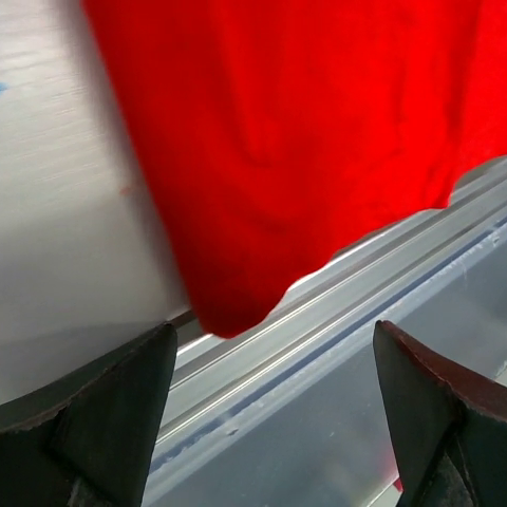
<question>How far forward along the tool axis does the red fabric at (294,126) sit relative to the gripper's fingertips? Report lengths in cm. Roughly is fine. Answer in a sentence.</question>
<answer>Counting only the direction the gripper points, the red fabric at (294,126) is ahead of the jaw tips by 3 centimetres.</answer>
